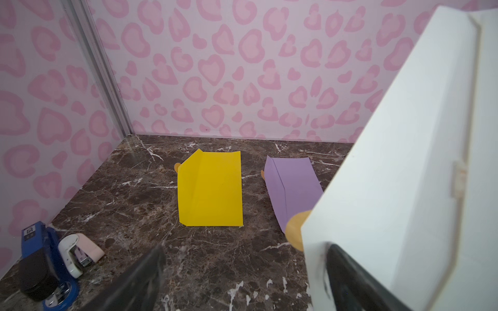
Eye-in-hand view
- end effector approach distance the purple envelope at 290,188: 28.0 cm
- the purple envelope at 290,188 lateral offset from the fingertips: 11.5 cm to the right
